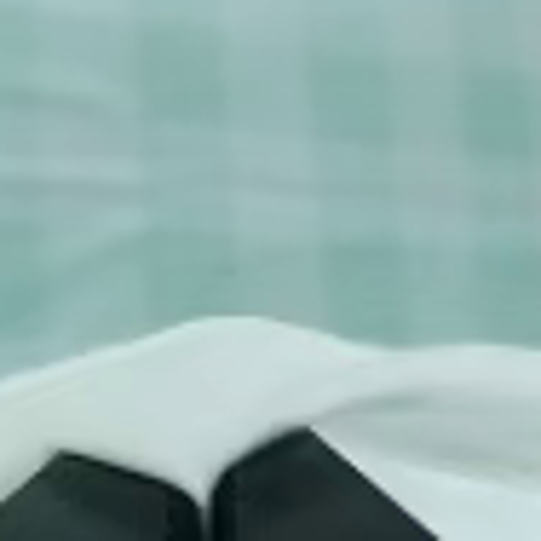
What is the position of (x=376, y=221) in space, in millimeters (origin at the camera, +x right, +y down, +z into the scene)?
(41, -19, 532)

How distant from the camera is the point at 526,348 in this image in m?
0.557

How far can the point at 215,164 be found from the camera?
1.648 feet

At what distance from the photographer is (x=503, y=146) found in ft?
1.891

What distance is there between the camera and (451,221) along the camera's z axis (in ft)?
1.808

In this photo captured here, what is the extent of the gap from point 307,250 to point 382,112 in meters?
0.072

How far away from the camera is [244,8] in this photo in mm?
522

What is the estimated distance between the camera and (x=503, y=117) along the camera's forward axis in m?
0.580

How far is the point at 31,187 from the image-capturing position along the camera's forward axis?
46.1cm

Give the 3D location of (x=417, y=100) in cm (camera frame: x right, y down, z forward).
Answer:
(5.9, -6.9, 55.8)

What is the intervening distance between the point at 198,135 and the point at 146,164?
26 millimetres

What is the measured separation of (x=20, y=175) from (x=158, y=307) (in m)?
0.065

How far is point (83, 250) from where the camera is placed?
465 millimetres

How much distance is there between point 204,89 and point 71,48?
2.09 inches

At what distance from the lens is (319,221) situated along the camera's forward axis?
1.699 ft

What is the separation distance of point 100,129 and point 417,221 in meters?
0.135

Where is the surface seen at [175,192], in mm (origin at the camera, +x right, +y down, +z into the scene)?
(-34, -28, 490)

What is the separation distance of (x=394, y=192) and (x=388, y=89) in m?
0.043
